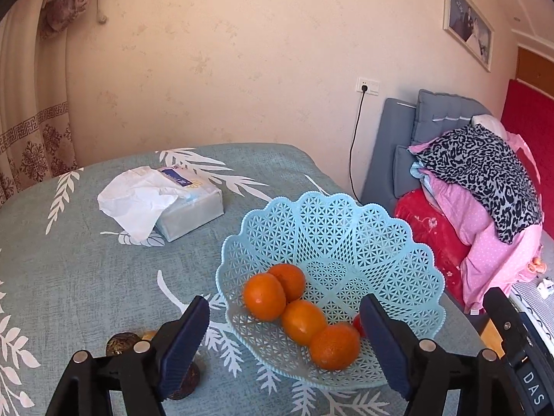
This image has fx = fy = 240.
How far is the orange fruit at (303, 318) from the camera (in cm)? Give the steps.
Actual size ≈ 3.5 cm
Edges: (287, 335), (316, 306)
Size in the image = √((316 - 287)² + (335 - 306)²) = 41 px
Depth = focal length · actual size / size in the image = 240 · 3.5 / 41 = 20.5 cm
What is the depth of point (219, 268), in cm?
19.4
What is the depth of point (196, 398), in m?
0.150
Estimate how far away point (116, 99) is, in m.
0.690
